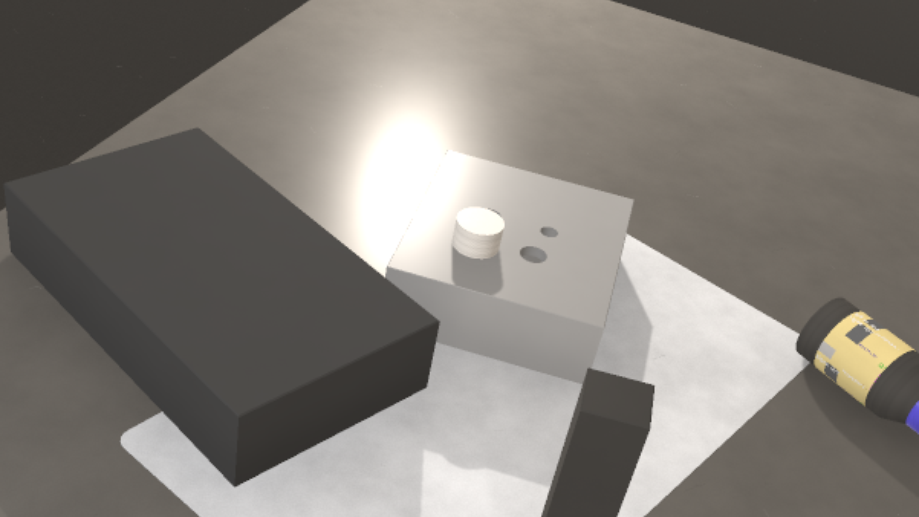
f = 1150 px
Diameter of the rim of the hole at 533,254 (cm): 1.7 cm
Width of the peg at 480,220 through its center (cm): 2.8 cm
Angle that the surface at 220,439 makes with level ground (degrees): 90 deg
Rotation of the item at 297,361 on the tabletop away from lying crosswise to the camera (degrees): 46 deg
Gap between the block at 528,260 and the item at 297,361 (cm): 1.2 cm
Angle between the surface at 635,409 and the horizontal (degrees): 0 deg
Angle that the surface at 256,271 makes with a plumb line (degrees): 90 deg
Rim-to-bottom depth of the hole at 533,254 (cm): 0.7 cm
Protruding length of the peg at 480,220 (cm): 1.7 cm
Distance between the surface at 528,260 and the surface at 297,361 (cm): 18.1 cm
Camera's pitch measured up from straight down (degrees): 55 deg
